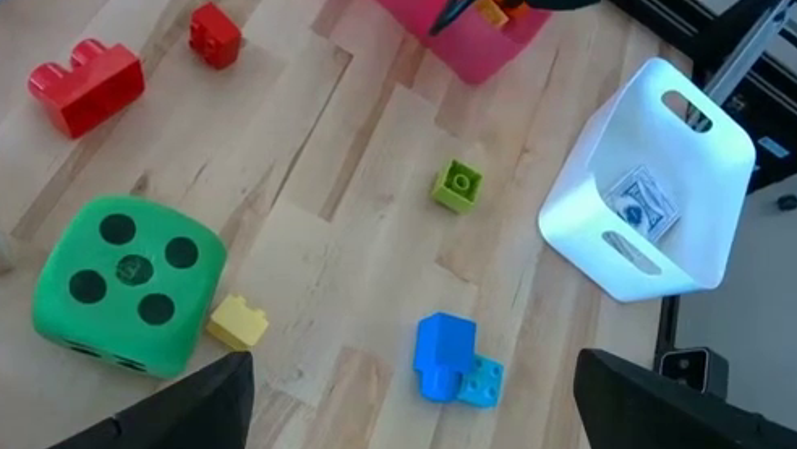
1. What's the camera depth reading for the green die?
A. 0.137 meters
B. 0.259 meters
B. 0.259 meters
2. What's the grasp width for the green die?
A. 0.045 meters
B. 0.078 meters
B. 0.078 meters
